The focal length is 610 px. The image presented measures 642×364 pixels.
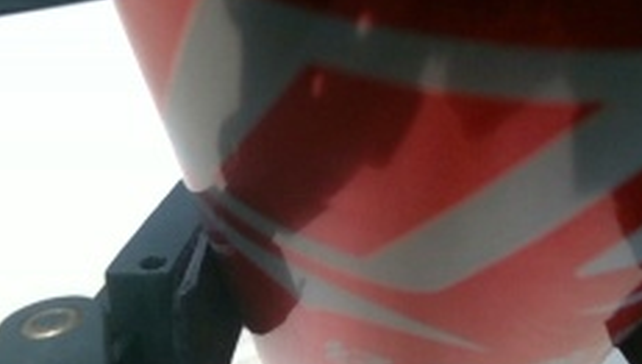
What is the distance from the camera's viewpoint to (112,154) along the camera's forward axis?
0.342 meters

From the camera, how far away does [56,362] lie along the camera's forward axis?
63 mm

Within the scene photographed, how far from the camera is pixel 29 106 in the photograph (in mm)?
370

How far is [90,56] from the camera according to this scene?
421mm

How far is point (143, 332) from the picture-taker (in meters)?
0.075

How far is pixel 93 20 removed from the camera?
1.513 ft

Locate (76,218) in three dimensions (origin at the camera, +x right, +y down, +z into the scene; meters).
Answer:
(-0.118, 0.017, 0.302)

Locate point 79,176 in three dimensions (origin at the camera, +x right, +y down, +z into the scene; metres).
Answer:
(-0.126, -0.003, 0.326)

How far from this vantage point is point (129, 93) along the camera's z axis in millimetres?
390

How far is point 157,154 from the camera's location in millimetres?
345

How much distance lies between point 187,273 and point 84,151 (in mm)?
289

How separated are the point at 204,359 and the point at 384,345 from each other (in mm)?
27

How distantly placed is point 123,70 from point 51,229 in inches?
5.93

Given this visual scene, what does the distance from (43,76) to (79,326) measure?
0.370 m

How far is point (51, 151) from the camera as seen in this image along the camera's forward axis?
1.116 feet

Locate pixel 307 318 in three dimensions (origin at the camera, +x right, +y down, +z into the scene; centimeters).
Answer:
(-0.1, 1.5, 6.9)
